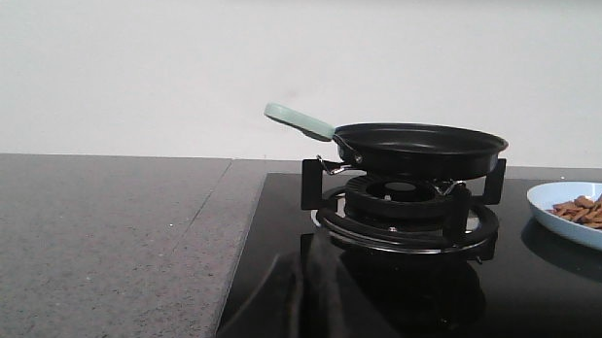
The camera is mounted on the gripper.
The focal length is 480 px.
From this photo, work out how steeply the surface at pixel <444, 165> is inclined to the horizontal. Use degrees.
Roughly 76°
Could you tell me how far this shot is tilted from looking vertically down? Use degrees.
Roughly 75°
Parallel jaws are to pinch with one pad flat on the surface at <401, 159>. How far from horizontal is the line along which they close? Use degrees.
Roughly 17°
